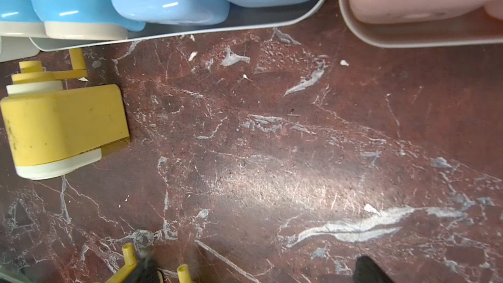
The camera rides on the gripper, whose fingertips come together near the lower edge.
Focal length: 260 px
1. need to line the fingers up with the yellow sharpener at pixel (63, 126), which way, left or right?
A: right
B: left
B
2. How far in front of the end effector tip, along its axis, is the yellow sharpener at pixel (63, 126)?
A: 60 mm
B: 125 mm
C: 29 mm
B
